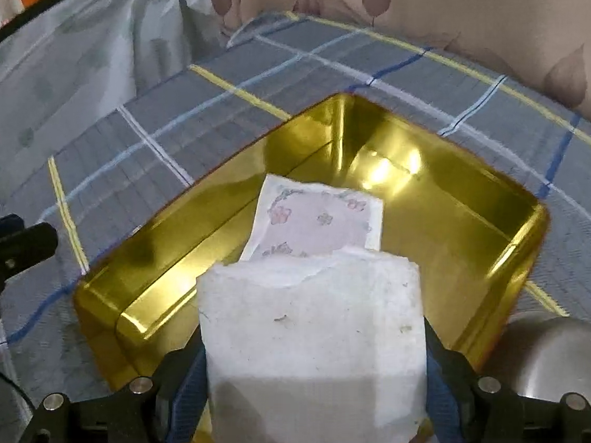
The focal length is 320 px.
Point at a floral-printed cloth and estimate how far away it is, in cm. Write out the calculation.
Pixel: (321, 221)
Endpoints: (254, 217), (380, 240)
Apparent size = √((380 − 254)² + (240 − 217)²) = 128 px
True size ≈ 8.3 cm
Depth = focal length × true size / apparent size = 320 × 8.3 / 128 = 20.8 cm
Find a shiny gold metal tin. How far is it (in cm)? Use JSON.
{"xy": [490, 216], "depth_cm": 20.4}
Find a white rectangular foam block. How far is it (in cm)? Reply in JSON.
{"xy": [316, 353], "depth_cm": 8.8}
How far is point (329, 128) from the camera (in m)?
0.242
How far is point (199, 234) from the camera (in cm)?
20.3
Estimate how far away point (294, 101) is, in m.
0.304
